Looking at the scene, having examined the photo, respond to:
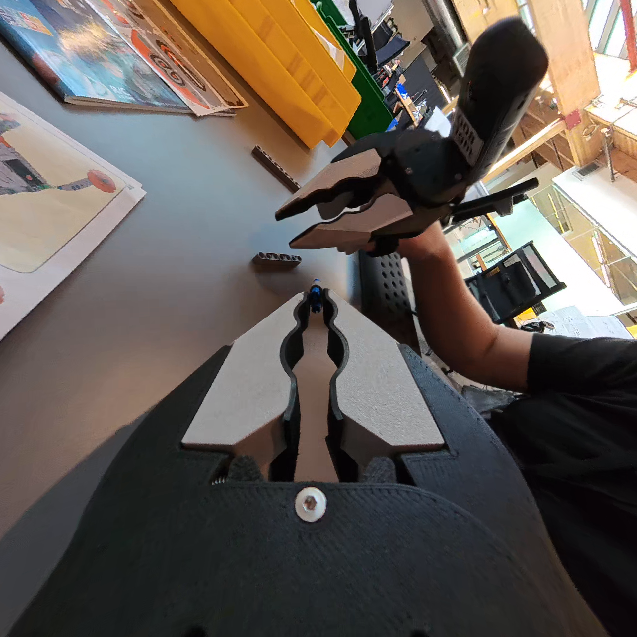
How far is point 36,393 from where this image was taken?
0.342 feet

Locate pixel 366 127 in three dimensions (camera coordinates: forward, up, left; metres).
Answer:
(0.725, 0.518, -0.130)

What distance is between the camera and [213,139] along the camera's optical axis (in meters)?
0.262

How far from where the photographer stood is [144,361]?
135 mm

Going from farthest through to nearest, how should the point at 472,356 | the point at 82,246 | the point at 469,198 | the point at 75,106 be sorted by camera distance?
1. the point at 469,198
2. the point at 472,356
3. the point at 75,106
4. the point at 82,246

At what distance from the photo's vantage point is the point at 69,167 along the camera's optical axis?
149mm

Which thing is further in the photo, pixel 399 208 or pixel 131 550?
pixel 399 208

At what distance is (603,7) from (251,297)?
809.5 centimetres

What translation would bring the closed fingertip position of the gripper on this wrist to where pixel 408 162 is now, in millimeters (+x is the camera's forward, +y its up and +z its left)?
(69, 116, -75)

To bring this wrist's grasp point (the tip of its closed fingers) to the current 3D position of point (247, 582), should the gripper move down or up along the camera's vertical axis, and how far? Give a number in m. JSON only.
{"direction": "down", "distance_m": 0.055}

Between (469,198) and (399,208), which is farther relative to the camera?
(469,198)

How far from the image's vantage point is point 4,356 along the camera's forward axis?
0.102 metres

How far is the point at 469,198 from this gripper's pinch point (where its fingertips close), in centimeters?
538.8

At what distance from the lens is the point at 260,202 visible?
272 millimetres

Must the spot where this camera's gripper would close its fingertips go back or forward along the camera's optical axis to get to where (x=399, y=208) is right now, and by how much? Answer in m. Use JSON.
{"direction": "forward", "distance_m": 0.065}

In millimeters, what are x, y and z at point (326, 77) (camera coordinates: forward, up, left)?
(360, 324, -11)

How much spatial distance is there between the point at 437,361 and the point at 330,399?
1.778 ft

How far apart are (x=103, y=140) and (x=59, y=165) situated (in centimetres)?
4.2

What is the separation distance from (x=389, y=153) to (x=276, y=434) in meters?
0.244

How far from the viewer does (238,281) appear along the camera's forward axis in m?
0.204

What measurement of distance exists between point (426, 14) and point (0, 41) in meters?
7.521

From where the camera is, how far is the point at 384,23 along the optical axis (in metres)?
3.389

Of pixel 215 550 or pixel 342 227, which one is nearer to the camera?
pixel 215 550

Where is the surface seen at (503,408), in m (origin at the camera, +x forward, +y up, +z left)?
(0.398, -0.134, -0.275)

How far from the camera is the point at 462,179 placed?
22.3 cm

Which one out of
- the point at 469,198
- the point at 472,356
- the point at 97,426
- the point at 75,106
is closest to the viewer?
the point at 97,426

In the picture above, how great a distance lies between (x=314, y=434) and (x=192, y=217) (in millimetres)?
182
